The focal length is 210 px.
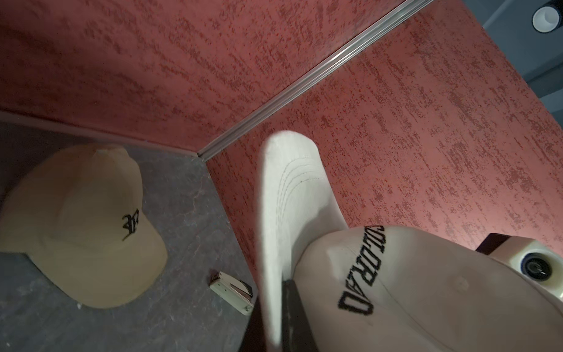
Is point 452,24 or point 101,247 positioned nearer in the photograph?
point 101,247

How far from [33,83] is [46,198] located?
19.4 cm

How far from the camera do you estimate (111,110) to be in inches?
16.88

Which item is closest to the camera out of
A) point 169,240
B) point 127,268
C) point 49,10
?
point 49,10

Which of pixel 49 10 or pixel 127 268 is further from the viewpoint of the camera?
pixel 127 268

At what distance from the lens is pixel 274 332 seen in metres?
0.07

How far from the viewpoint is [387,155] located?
64.6 cm

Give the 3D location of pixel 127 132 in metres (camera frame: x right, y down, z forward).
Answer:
(-0.385, -0.103, 0.509)

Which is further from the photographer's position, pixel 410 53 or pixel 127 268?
pixel 410 53

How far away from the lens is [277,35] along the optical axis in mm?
475

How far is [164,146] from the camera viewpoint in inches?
23.91

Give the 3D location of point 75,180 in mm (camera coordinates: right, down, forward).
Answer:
(-271, 5, 267)

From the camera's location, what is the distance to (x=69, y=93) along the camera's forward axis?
35.4 cm

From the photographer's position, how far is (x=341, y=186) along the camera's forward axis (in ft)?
2.22

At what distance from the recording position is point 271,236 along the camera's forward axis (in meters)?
0.08

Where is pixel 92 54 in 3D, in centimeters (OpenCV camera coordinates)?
(-29.8, -17.9, 31.7)

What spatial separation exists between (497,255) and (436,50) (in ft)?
2.21

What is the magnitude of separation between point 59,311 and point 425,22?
1.01 meters

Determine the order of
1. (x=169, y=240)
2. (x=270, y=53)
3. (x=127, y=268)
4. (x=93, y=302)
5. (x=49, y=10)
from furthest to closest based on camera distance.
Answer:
(x=270, y=53), (x=169, y=240), (x=127, y=268), (x=93, y=302), (x=49, y=10)

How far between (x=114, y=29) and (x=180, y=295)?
0.46m

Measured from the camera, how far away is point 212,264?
556 millimetres

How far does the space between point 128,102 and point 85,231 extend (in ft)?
0.90

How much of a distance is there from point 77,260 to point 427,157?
808mm
